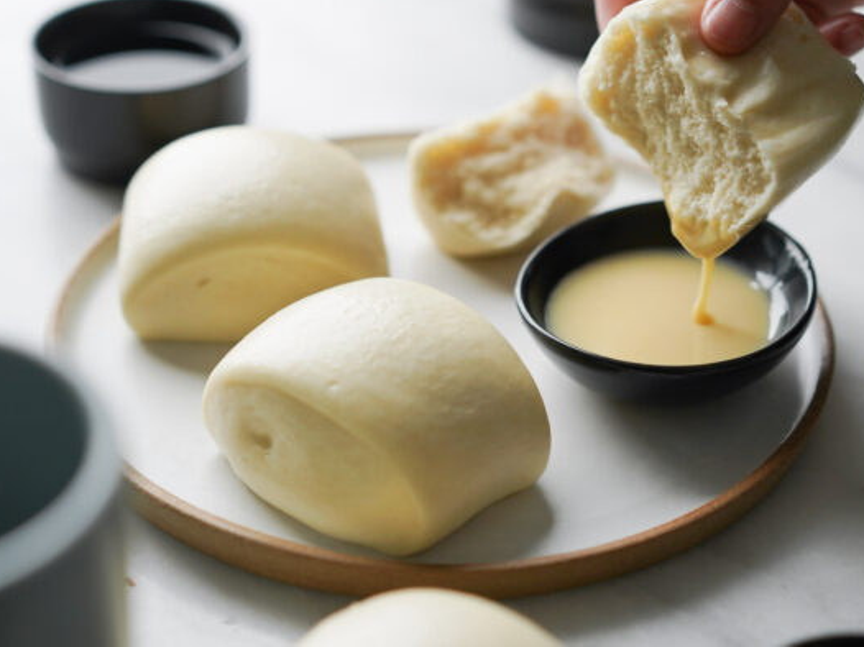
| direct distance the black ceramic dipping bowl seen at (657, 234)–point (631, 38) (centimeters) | 7.4 |
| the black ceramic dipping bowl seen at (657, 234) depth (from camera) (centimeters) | 52.9 |
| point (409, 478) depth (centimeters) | 42.2 |
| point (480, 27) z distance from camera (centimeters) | 70.4 |
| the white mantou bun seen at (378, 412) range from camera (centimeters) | 42.4 |
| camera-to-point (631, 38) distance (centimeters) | 47.4 |
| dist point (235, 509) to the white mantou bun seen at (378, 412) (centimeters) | 5.1 |
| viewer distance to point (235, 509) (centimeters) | 45.2 |
